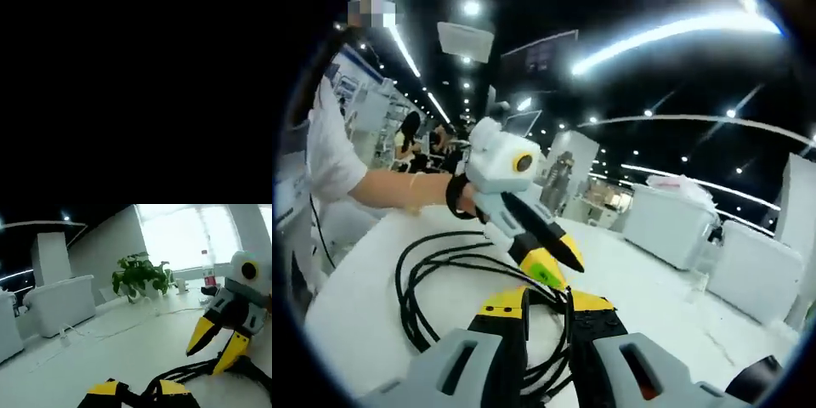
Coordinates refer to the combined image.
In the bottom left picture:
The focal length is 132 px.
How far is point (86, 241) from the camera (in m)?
3.168
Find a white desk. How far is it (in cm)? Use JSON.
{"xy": [91, 352], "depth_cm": 31.1}
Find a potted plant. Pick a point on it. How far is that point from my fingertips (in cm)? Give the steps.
Where the fingertips would meet: pixel (137, 368), depth ~ 12.4 cm
Potted plant: pixel (138, 278), depth ~ 78.8 cm
Ahead = object depth - fingertip depth = 78.8 - 12.4 = 66.4 cm
Right of the fingertips ~ -0.4 cm
Down from the fingertips ~ -29.3 cm
Total distance = sqrt(ahead**2 + right**2 + down**2) = sqrt(66.4**2 + (-0.4)**2 + (-29.3)**2) = 72.6 cm
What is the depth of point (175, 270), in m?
2.323
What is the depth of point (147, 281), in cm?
83.4
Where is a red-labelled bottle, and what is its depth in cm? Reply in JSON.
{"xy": [208, 272], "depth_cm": 57.6}
